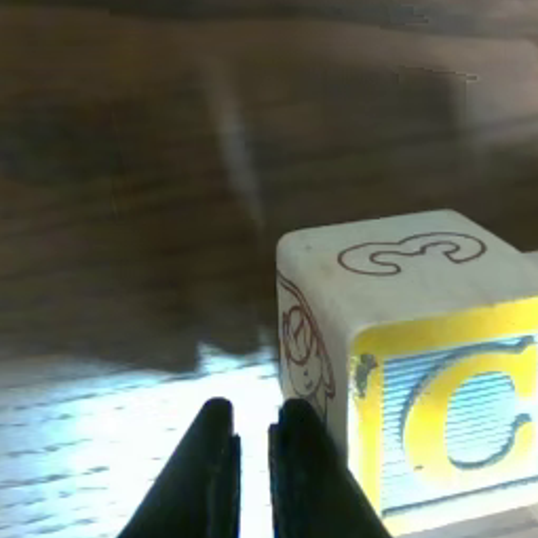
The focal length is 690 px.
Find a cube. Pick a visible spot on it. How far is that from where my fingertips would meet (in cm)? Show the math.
Where the fingertips would meet: at (242, 437), depth ≈ 9.5 cm
Cube: at (429, 328), depth ≈ 7.6 cm
Ahead = object depth - fingertip depth = 7.6 - 9.5 = -1.9 cm
Right of the fingertips ≈ 2.1 cm
Down from the fingertips ≈ -1.9 cm
Distance = sqrt(ahead^2 + right^2 + down^2) = sqrt((-1.9)^2 + 2.1^2 + (-1.9)^2) = 3.4 cm
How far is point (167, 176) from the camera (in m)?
0.10
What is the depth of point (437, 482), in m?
0.08
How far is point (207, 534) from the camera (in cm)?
6.3
